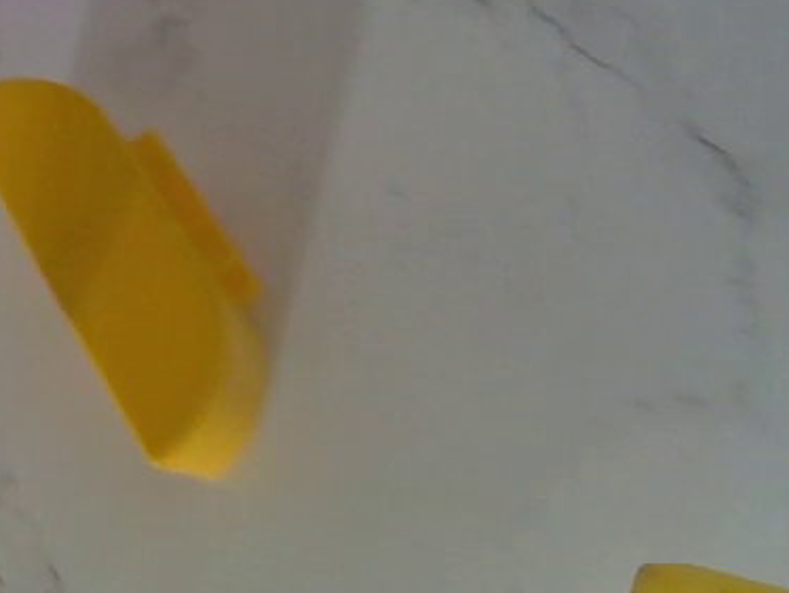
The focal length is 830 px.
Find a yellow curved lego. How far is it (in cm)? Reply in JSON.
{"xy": [152, 285], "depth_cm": 10.9}
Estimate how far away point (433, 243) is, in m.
0.137
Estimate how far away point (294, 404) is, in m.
0.134
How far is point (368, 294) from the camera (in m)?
0.137
